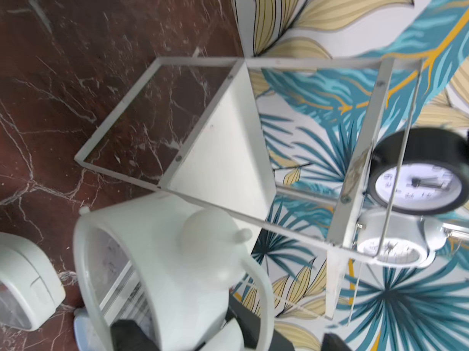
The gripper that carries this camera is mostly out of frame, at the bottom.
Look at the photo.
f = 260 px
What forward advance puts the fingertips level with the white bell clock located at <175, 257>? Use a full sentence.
Along the tool axis, the white bell clock located at <175, 257> sits beyond the tool tip by 1.1 inches.

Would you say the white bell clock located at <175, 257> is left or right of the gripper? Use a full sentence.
Relative to the end effector, the white bell clock located at <175, 257> falls on the left.

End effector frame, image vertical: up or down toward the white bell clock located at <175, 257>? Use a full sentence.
From the wrist cam's viewpoint, getting the tool on the white bell clock located at <175, 257> means going up.

